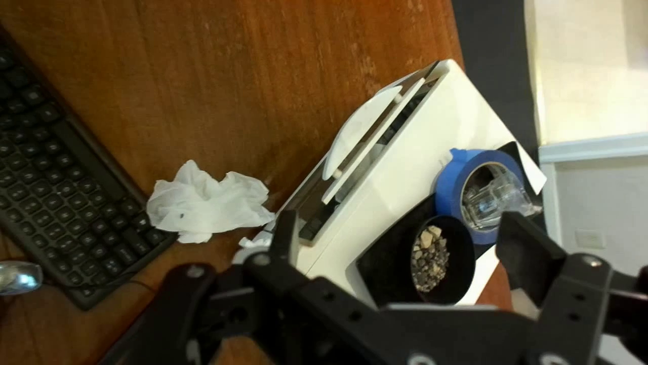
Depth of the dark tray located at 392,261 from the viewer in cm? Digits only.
37.7
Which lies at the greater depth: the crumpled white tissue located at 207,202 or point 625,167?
point 625,167
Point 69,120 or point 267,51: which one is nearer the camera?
point 69,120
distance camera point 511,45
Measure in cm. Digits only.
150.2
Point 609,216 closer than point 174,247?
No.
